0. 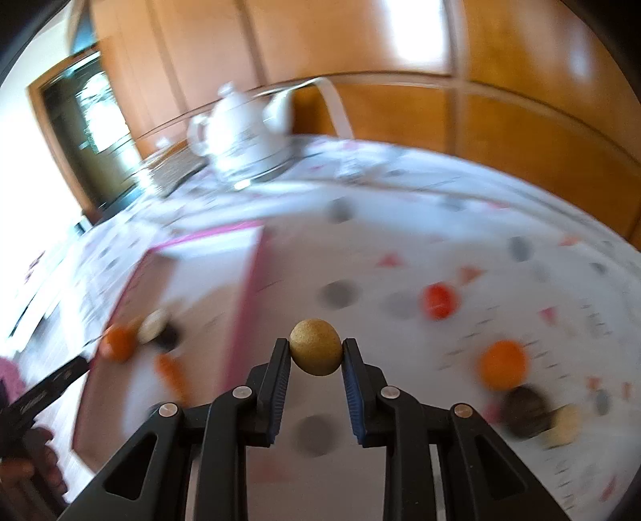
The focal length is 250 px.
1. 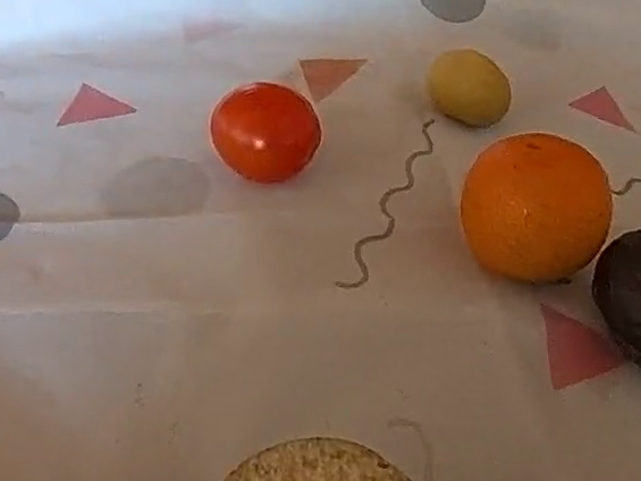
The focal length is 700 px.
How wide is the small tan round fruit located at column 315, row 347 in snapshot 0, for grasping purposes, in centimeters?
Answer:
Around 2.3 centimeters across.
